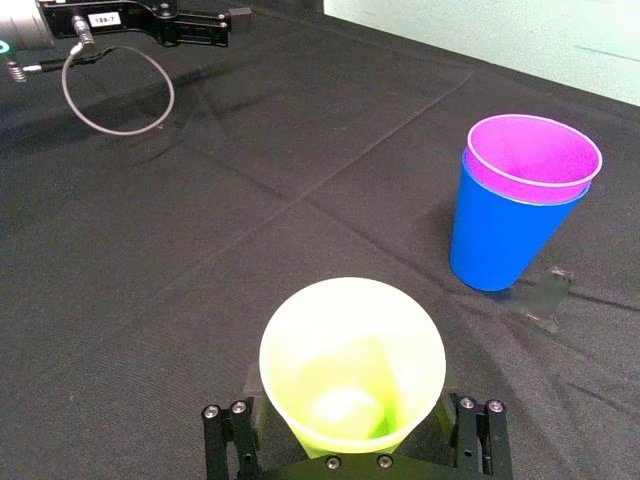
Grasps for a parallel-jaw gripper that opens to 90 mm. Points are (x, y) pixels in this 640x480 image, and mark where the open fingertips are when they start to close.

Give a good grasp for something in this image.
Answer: [[440, 168], [597, 217]]

